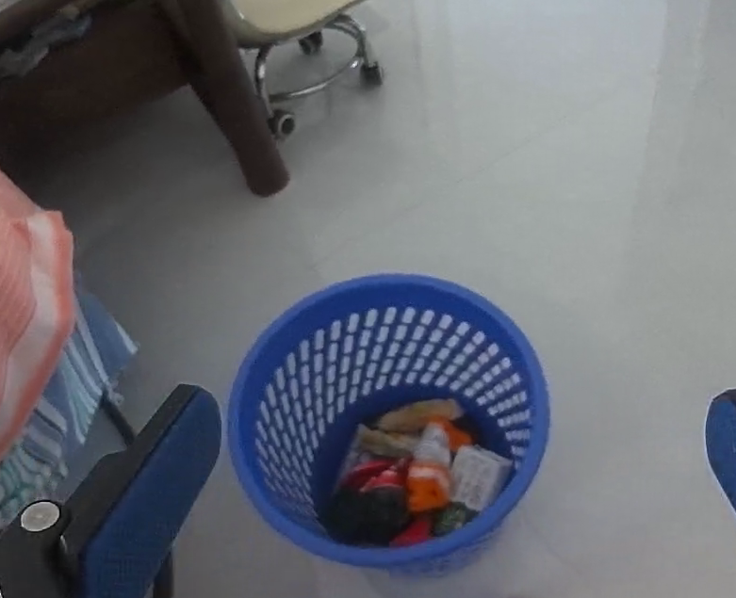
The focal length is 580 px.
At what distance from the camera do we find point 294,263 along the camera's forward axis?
2.891ft

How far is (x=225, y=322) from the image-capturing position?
32.91 inches

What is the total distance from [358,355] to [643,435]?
35.6 cm

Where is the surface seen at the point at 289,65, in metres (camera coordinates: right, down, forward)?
(-0.186, -0.510, 1.213)

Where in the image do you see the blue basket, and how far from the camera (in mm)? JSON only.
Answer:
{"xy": [296, 357], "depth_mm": 535}

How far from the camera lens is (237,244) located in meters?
0.92

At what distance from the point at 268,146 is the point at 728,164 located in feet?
2.62

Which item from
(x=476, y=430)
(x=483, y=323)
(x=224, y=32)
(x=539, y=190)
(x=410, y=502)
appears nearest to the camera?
(x=483, y=323)

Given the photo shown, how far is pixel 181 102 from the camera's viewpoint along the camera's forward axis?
1.22 metres

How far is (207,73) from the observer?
802 millimetres

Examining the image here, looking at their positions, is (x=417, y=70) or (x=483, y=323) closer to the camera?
(x=483, y=323)

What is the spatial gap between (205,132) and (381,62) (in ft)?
1.33

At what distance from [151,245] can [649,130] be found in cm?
91.3

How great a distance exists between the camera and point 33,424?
462mm

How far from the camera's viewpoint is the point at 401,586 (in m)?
0.59

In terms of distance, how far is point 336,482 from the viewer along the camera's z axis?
2.023 ft

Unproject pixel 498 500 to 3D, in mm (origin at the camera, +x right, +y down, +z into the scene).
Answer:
(89, 147, 395)

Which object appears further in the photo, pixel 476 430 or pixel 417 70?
pixel 417 70
